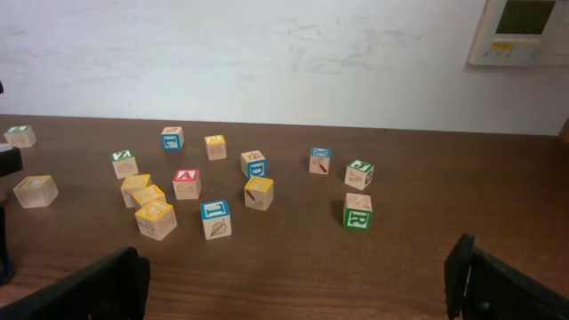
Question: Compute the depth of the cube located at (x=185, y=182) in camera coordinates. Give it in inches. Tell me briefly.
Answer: The depth of the cube located at (x=185, y=182) is 15.1 inches.

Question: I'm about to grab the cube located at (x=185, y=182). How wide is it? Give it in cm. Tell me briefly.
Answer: Width-wise, the cube located at (x=185, y=182) comes in at 3.5 centimeters.

